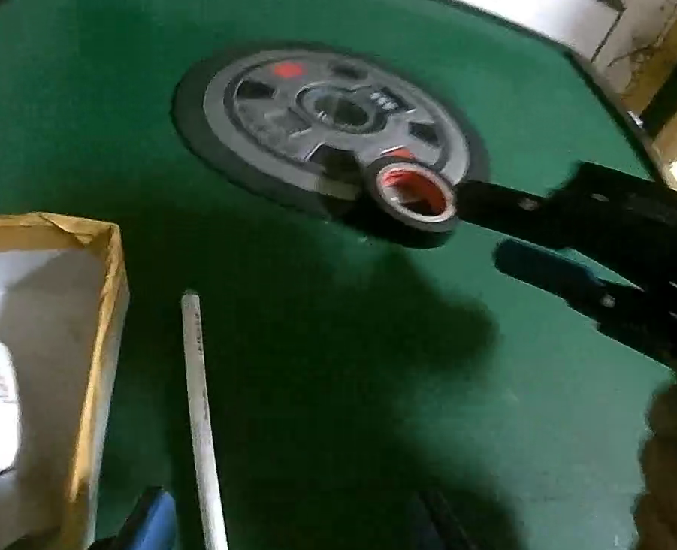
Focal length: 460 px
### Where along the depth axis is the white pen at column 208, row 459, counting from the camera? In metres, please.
Approximately 0.154 meters

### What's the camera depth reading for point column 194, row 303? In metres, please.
Approximately 0.192 meters

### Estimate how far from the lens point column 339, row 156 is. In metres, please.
Approximately 0.287 meters

